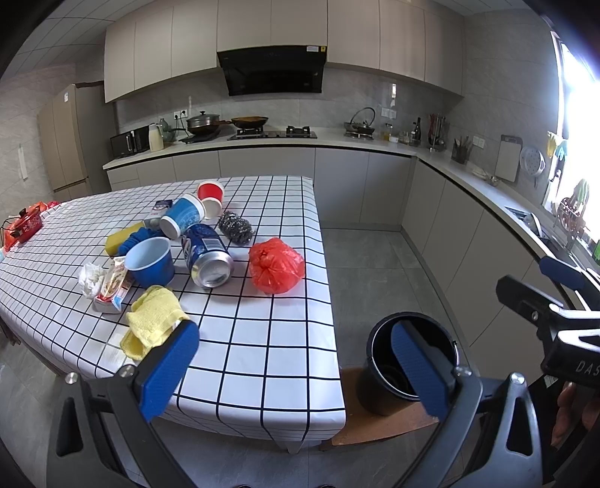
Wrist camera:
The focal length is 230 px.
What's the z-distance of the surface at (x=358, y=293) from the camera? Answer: around 141.0 centimeters
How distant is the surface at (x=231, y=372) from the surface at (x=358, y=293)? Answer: around 129.6 centimeters
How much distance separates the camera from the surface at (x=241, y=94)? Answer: around 164.5 centimeters
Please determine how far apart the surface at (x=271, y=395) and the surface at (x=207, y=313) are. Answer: around 13.3 centimeters
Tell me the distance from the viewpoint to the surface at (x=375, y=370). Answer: around 39.4 centimeters
